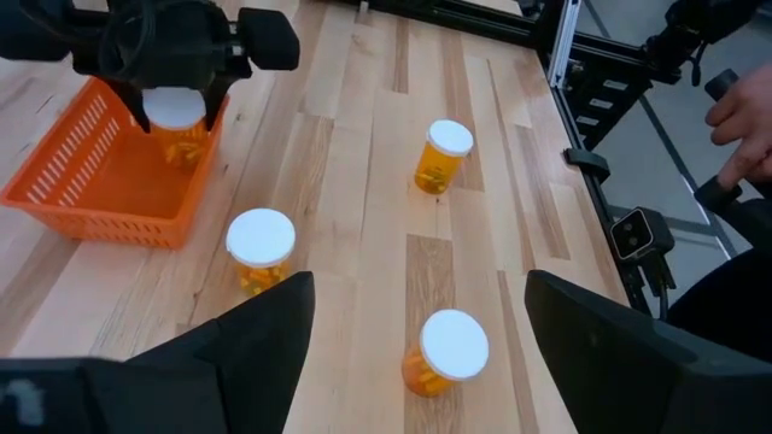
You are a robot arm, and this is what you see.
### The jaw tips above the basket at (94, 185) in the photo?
Nope.

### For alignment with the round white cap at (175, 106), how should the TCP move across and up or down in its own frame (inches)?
Go 7.1 inches to the left and 1.4 inches up.

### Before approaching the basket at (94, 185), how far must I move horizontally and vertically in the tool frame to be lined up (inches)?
To line the gripper up with the basket at (94, 185) in its own frame, it should move 10.3 inches to the left and 1.1 inches down.

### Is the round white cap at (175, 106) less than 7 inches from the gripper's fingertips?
nope

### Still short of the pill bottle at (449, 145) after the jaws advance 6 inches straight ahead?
yep

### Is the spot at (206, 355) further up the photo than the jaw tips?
Nope.

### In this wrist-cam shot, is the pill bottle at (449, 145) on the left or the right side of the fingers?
Right, judging by the image.

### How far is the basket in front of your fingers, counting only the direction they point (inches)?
I'd say 8.8 inches.

